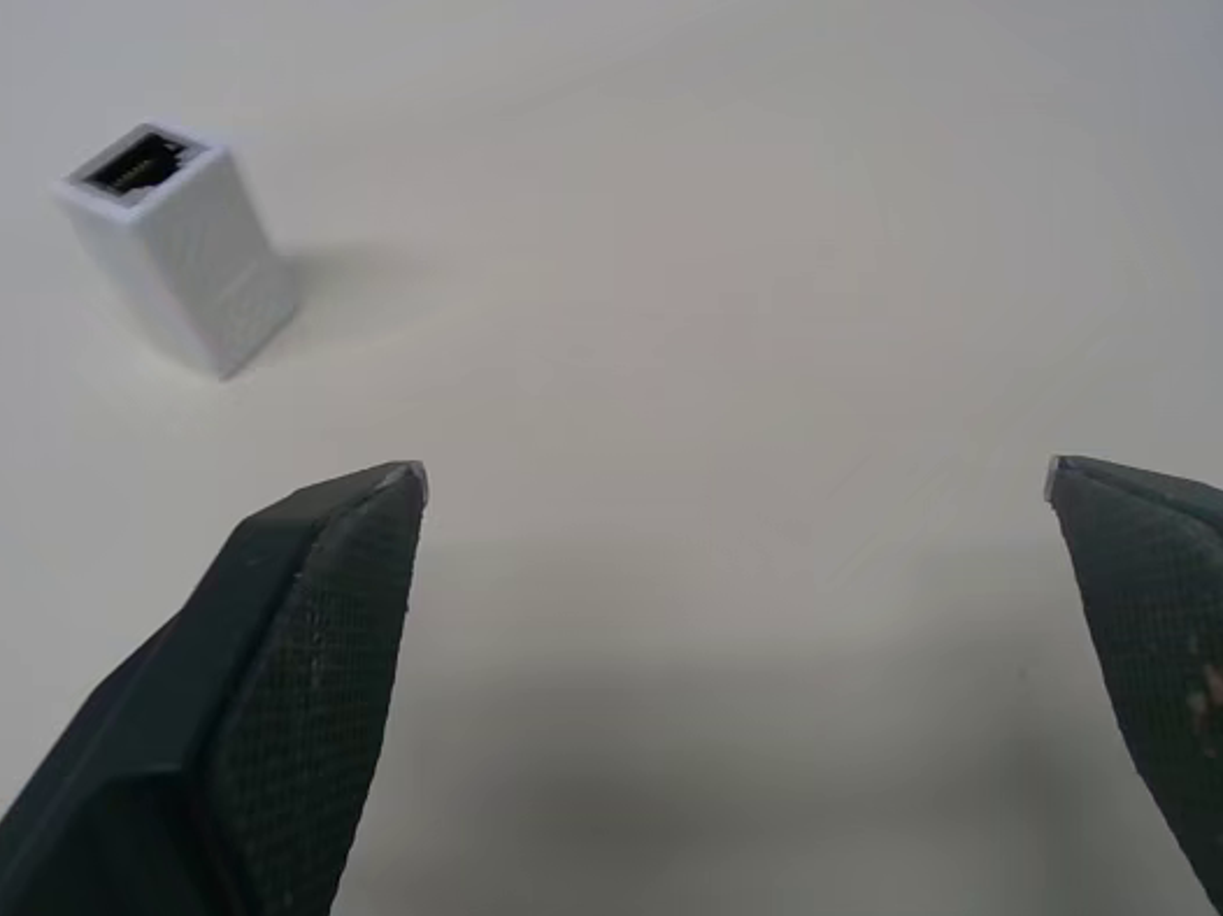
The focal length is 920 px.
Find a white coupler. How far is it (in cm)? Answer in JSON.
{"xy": [177, 242], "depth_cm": 14.0}
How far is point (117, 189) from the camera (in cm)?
13.8
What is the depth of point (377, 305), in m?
0.172
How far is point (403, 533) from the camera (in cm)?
9.4
